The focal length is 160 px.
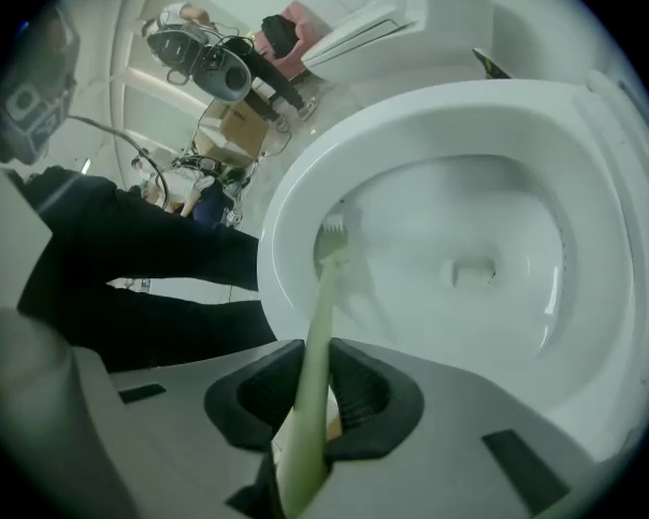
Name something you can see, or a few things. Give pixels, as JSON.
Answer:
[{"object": "toilet bowl", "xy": [579, 203]}]

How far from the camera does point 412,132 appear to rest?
0.478 feet

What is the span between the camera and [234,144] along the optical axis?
1132 mm

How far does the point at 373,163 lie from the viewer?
0.653 feet

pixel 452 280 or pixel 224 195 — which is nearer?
pixel 452 280

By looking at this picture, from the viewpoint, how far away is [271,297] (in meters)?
0.200

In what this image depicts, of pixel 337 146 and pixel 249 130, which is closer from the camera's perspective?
pixel 337 146

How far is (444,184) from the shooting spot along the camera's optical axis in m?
0.209

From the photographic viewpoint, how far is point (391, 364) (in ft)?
0.213

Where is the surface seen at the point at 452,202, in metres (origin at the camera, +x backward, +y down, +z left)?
(-0.222, -0.094, -0.214)

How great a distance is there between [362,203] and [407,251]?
12.9cm

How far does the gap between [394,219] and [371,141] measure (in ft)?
0.509

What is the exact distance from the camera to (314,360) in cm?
9.8

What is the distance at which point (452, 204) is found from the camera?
0.224 meters

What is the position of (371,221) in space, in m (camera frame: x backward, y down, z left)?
(-0.305, -0.073, -0.091)

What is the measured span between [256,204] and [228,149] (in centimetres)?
64.3

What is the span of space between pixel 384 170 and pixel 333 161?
7.4 centimetres

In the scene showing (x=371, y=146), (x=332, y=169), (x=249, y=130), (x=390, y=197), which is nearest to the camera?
(x=371, y=146)
